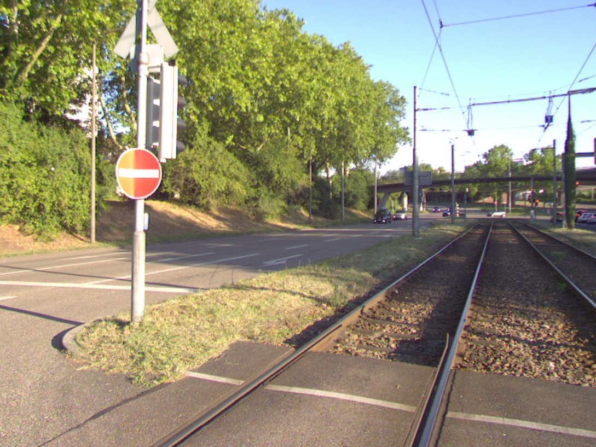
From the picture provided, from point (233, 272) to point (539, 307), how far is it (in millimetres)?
7058

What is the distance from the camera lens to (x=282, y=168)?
50.6 metres

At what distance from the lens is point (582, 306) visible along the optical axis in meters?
10.2

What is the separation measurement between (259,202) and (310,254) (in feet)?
99.1

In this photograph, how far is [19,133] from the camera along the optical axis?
22.9 m

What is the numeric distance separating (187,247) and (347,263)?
12485mm

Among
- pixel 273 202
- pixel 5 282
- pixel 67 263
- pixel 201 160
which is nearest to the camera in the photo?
pixel 5 282

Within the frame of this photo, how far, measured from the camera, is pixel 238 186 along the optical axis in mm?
41694

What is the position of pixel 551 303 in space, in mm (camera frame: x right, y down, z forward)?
(4530, 1386, 10637)

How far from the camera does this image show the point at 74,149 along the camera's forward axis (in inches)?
1003

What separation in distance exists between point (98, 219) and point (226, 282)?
2088cm

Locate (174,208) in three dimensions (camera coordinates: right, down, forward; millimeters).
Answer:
(-9300, -1058, 40401)

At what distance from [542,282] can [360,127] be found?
2139 inches

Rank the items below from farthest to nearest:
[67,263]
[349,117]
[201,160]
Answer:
[349,117], [201,160], [67,263]

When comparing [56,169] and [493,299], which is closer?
[493,299]

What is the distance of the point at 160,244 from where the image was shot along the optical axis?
27855 mm

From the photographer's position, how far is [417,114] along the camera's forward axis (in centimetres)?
3046

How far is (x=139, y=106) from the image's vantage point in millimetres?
35857

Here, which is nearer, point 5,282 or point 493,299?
point 493,299

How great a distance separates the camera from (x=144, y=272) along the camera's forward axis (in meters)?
14.3

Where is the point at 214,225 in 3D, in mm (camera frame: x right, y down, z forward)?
(-6254, 161, 40448)

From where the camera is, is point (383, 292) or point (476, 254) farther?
point (476, 254)

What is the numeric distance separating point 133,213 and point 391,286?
25158mm
